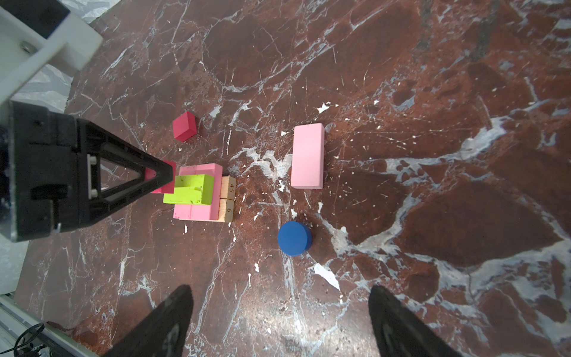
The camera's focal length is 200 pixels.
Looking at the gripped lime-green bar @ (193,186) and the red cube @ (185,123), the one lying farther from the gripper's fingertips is the red cube.
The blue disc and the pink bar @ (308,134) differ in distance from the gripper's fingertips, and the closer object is the blue disc.
